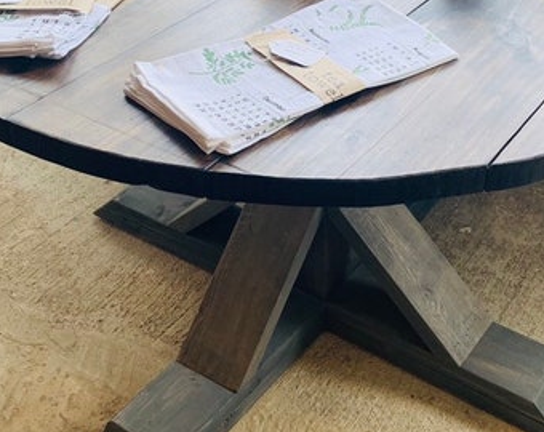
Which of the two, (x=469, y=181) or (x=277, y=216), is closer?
(x=469, y=181)

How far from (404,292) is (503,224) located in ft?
1.80

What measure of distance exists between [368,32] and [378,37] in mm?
17

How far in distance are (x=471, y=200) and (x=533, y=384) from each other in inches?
24.3

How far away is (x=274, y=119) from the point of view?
3.43ft

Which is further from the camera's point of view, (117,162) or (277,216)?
(277,216)

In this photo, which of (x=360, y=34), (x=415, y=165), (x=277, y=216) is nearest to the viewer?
(x=415, y=165)

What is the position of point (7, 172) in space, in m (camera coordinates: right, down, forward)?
(-0.62, -0.11, 2.17)

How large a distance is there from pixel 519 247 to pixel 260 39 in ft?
3.11

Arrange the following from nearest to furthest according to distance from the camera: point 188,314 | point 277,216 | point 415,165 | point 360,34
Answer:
1. point 415,165
2. point 360,34
3. point 277,216
4. point 188,314

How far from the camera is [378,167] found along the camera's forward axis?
99cm

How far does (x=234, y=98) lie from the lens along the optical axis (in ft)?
3.54

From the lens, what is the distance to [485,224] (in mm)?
1964

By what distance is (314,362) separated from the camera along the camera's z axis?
1.67 m

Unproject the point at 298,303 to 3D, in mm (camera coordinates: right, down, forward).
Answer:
(50, 161, 1689)

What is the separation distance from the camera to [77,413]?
5.21ft

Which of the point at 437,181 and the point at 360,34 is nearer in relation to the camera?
the point at 437,181

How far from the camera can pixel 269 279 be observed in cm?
146

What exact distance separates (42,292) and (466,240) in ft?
2.89

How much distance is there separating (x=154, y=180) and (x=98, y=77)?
0.67 feet

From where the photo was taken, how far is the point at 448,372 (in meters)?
1.57

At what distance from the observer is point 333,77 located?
1111 mm

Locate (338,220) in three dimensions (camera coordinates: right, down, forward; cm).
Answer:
(11, 1, 146)
